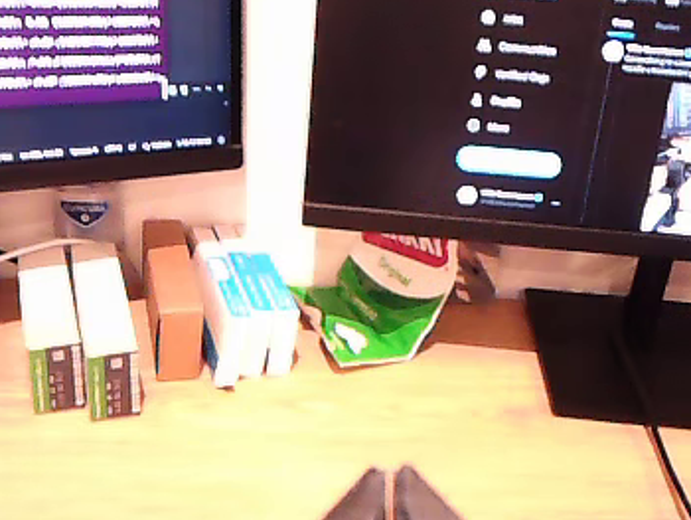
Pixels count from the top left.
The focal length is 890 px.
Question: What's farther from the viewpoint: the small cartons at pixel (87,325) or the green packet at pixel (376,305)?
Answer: the green packet

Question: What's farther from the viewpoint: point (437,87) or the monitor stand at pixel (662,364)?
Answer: the monitor stand at pixel (662,364)

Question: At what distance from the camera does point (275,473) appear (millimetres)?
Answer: 527 mm.

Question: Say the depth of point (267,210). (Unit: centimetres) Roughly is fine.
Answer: Depth: 69 cm.

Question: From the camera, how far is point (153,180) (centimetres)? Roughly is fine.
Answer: I'd say 68 cm.

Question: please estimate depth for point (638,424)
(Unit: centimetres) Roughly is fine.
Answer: Looks like 60 cm.

